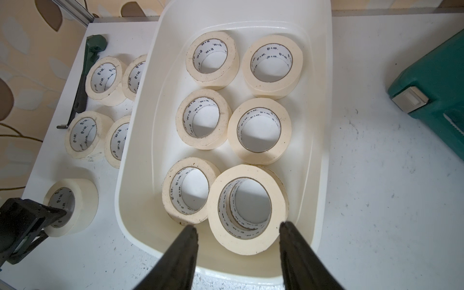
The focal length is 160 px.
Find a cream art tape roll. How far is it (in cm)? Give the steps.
Position in the image: (211, 61)
Endpoints: (196, 38), (231, 81)
Size in the image = sqrt((231 - 196)^2 + (81 - 38)^2) = 55 px
Physical size: about 12.4 cm
Distance = focal length * physical size / size in the image = 160 * 12.4 / 55 = 36.1 cm
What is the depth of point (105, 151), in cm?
37.4
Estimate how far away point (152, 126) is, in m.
0.341
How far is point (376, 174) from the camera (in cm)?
27.7
